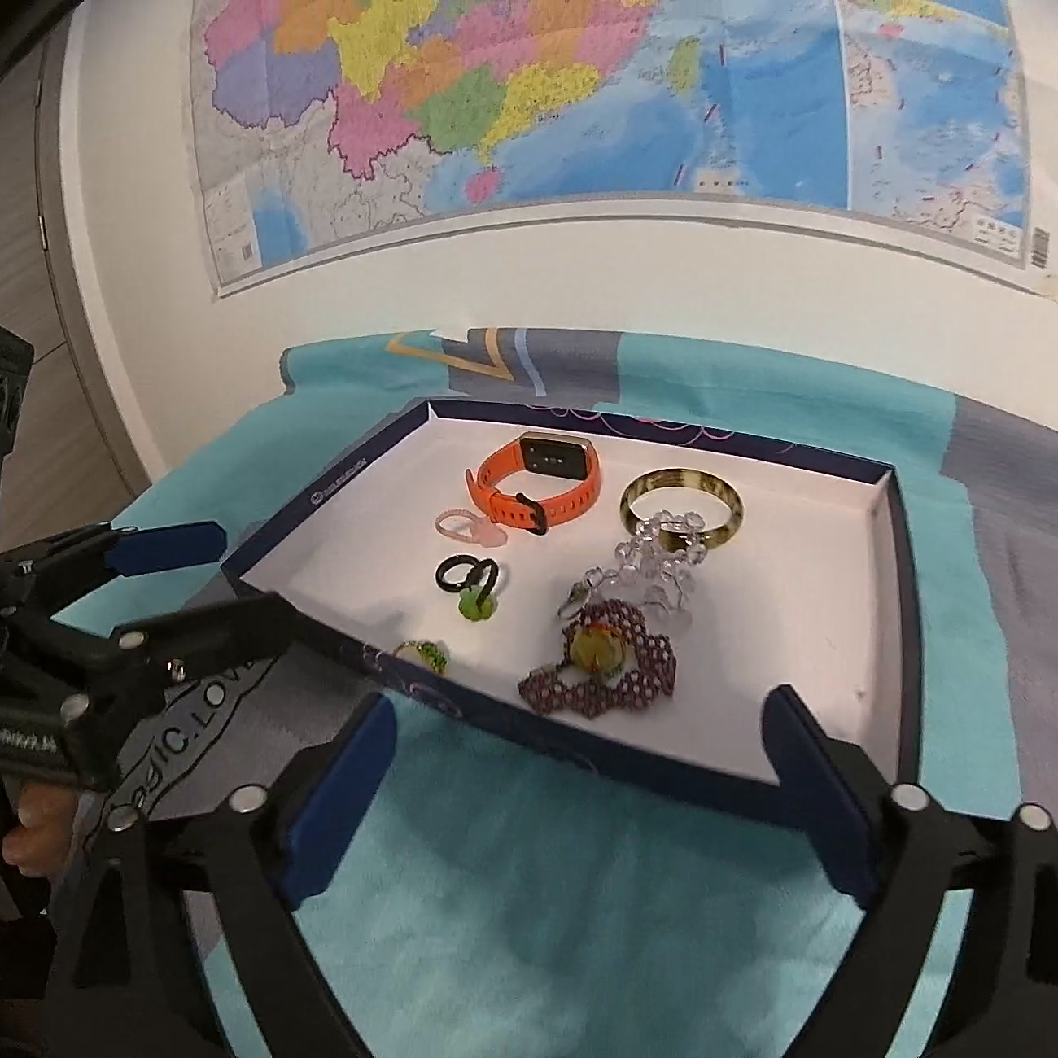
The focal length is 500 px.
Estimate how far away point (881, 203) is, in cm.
21.3
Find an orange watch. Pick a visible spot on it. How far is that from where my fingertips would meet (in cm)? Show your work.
Where the fingertips would meet: pixel (580, 700), depth ≈ 12.9 cm
Orange watch: pixel (539, 453), depth ≈ 27.7 cm
Forward = object depth − fingertip depth = 27.7 − 12.9 = 14.8 cm
Right of the fingertips ≈ -2.2 cm
Down from the fingertips ≈ -9.9 cm
Distance = √(forward² + right² + down²) = √(14.8² + (-2.2)² + (-9.9)²) = 17.9 cm
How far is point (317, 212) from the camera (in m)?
0.379
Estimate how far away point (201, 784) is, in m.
0.149
